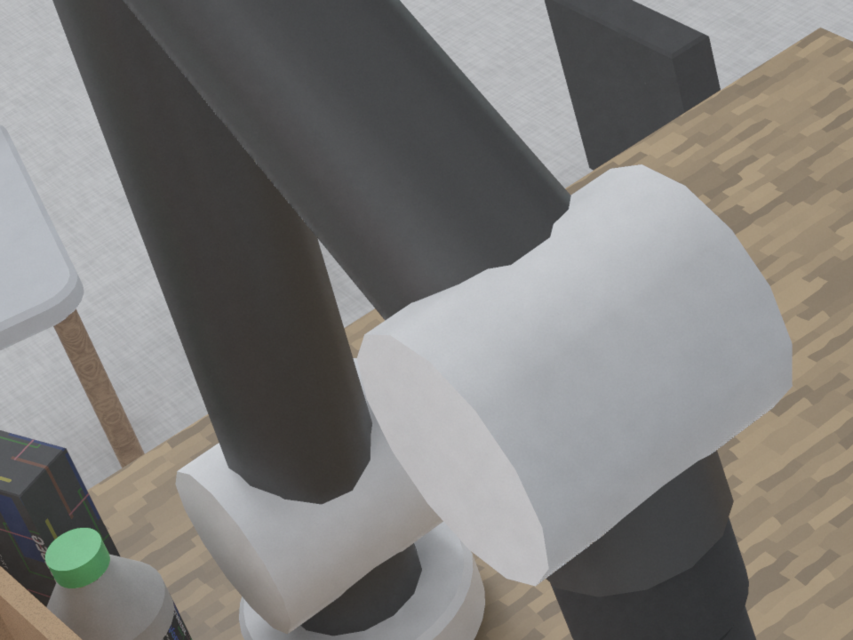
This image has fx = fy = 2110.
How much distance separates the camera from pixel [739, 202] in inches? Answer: 54.6 in
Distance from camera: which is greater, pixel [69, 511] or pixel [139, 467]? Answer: Pixel [139, 467]
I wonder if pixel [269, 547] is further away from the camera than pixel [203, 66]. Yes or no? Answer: Yes
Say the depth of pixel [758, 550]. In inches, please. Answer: 44.9 in
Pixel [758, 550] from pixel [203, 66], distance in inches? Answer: 20.1 in
